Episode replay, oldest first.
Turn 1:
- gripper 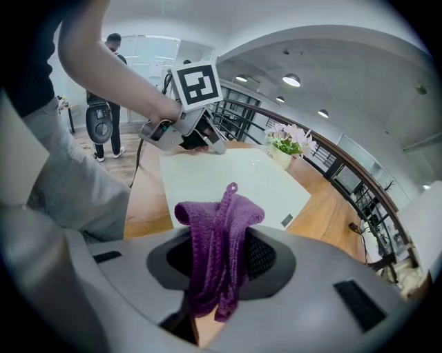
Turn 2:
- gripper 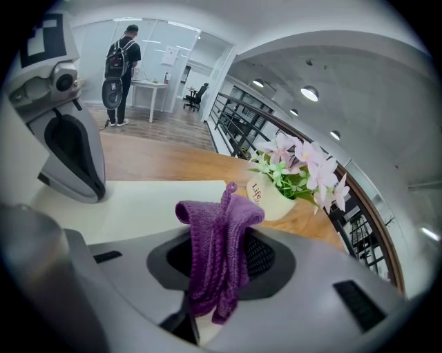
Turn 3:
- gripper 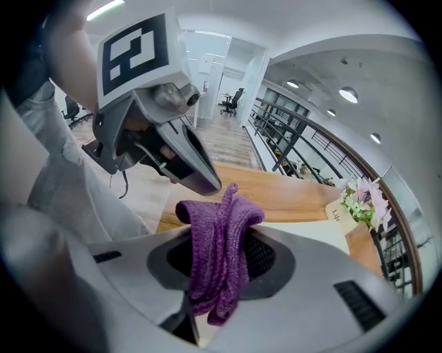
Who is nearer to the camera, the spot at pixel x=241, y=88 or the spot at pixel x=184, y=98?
The spot at pixel x=184, y=98

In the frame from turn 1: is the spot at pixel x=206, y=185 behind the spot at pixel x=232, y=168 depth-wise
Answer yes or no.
No

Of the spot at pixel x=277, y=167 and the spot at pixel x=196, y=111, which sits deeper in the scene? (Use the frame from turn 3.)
The spot at pixel x=196, y=111

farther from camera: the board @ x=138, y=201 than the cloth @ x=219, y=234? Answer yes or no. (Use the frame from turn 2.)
Yes

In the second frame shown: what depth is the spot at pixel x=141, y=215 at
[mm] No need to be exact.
88 millimeters

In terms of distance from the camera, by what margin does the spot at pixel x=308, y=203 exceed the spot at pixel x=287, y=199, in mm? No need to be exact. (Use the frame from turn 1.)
103 millimeters

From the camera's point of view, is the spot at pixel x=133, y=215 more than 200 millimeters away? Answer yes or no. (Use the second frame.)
No

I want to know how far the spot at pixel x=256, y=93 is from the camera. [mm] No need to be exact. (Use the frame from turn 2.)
4365 millimeters

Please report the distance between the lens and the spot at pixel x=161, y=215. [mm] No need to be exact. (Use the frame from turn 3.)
173 millimeters

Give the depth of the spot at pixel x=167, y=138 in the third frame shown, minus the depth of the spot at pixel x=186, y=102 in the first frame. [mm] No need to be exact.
-53 millimeters

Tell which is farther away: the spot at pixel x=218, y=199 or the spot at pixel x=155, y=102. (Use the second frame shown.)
The spot at pixel x=155, y=102

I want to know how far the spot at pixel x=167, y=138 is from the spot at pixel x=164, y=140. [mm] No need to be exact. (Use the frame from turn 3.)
4 millimeters

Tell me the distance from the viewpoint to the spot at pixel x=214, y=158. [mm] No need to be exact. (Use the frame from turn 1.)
240 millimeters

